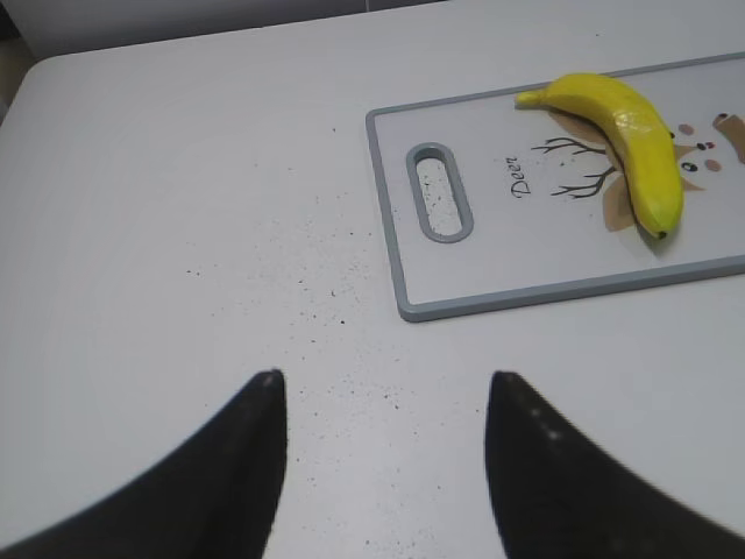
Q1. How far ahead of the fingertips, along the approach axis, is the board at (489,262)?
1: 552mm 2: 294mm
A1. 2: 294mm

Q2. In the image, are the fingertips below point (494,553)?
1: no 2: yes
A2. 1: no

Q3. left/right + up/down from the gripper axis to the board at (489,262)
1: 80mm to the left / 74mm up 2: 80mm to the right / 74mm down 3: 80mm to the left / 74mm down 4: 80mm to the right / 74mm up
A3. 2: 80mm to the right / 74mm down

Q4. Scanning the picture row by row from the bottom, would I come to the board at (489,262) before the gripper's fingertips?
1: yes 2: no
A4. 2: no

